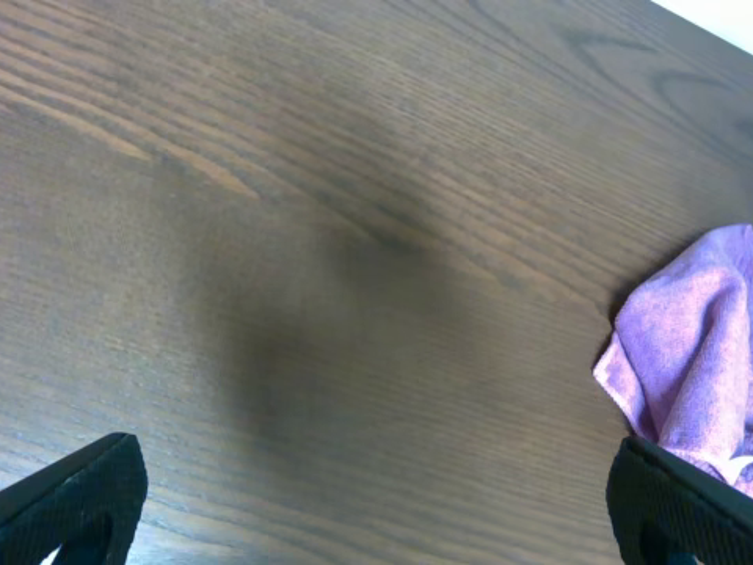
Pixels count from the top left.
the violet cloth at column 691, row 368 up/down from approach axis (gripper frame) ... down: 12.0 centimeters
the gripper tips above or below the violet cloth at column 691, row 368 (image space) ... below
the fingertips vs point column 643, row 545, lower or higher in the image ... higher
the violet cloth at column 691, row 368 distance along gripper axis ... 19.7 centimeters
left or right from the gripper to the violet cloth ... right
